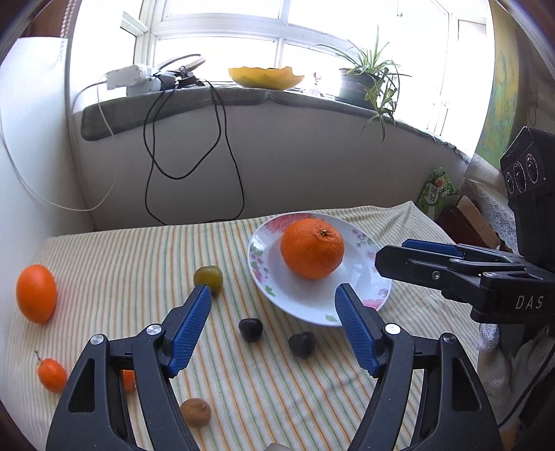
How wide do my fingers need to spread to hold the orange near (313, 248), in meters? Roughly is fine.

About 0.07 meters

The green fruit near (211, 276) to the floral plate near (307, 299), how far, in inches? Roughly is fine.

About 4 inches

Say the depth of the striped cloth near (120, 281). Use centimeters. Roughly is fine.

About 21 centimeters

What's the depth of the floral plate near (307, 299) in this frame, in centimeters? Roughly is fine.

About 22 centimeters

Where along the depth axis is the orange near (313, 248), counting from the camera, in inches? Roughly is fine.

About 9 inches

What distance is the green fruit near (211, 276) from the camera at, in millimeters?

About 208 millimeters

